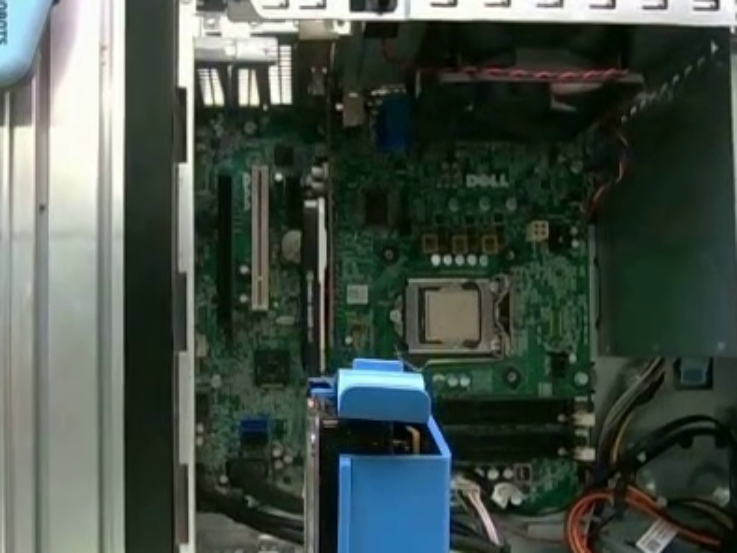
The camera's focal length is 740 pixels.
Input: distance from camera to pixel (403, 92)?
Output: It's roughly 0.419 m from the lens.
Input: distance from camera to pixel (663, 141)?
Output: It's roughly 0.396 m from the lens.
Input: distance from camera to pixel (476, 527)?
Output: It's roughly 0.403 m from the lens.
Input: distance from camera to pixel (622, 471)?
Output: It's roughly 0.445 m from the lens.
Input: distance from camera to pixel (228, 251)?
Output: It's roughly 0.439 m from the lens.
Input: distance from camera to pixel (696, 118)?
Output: It's roughly 0.363 m from the lens.
